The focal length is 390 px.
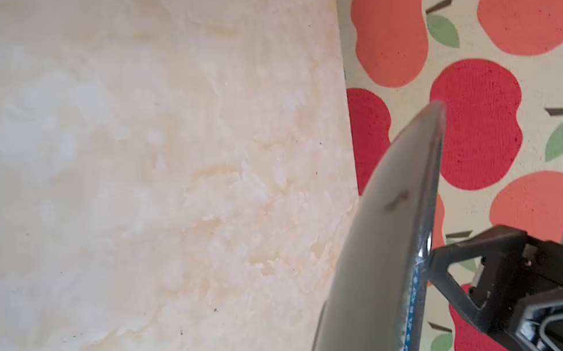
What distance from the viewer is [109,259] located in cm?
33.4

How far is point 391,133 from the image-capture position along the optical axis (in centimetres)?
67.8

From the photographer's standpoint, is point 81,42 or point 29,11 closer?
point 29,11

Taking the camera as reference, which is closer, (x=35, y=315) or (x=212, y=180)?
(x=35, y=315)

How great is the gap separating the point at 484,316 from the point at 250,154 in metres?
0.311

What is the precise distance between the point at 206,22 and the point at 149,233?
0.718ft

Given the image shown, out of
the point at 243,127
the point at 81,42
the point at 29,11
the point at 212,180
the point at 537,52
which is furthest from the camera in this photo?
the point at 537,52

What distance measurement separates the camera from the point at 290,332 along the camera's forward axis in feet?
1.640

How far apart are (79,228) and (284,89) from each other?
1.003 ft

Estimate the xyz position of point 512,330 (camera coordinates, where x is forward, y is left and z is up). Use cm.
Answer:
(15.2, -9.9, -6.2)

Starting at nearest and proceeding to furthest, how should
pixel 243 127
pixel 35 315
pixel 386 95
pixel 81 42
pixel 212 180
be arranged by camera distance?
pixel 35 315 < pixel 81 42 < pixel 212 180 < pixel 243 127 < pixel 386 95

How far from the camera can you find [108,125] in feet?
1.133

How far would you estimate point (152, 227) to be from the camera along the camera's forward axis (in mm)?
367

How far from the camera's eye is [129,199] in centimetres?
35.3

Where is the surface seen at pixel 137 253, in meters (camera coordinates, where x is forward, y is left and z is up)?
(0.353, 0.129, -0.067)

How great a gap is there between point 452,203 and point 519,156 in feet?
0.399

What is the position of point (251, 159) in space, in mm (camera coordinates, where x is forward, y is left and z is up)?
(472, 34, 16)

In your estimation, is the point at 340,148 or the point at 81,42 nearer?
the point at 81,42

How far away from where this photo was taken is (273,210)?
19.39 inches

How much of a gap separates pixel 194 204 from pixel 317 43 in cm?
32.0

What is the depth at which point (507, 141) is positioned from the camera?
0.562 m

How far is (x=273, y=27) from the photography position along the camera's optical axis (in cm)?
52.2

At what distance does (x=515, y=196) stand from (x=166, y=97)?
50.8cm
